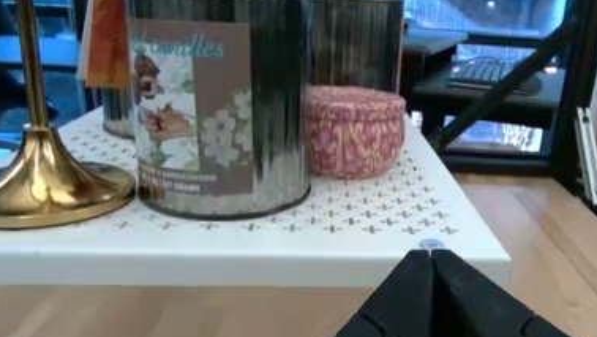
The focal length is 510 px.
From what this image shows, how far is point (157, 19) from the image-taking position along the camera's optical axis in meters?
0.186

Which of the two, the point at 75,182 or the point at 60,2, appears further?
the point at 60,2

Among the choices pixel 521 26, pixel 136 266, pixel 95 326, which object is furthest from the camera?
pixel 521 26

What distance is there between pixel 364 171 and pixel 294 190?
0.158 ft

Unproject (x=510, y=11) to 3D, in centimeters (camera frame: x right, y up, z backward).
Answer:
(143.4, 106.1, -329.9)

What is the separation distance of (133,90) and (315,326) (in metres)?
0.255

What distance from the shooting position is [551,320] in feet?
1.309

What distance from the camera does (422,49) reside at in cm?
111.2

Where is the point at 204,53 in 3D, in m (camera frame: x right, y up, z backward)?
(-0.031, 0.039, -0.181)

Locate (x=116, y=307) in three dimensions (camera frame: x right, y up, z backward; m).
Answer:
(-0.141, -0.110, -0.424)

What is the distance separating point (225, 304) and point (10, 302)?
162 millimetres

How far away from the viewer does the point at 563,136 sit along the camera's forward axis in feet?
2.383

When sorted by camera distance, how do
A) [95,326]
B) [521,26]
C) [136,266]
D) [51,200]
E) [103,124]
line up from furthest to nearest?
1. [521,26]
2. [95,326]
3. [103,124]
4. [51,200]
5. [136,266]

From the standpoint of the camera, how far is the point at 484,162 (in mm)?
761

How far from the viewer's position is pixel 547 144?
77.9 centimetres

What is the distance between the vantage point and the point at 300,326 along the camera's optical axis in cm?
39.8

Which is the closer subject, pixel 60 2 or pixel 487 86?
pixel 487 86

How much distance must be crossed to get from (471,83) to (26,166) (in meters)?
1.021

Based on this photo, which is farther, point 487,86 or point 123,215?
point 487,86

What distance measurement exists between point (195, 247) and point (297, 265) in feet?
0.120

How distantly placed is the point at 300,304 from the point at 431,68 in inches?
35.33

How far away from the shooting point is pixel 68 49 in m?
2.145

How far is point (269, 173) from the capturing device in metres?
0.211
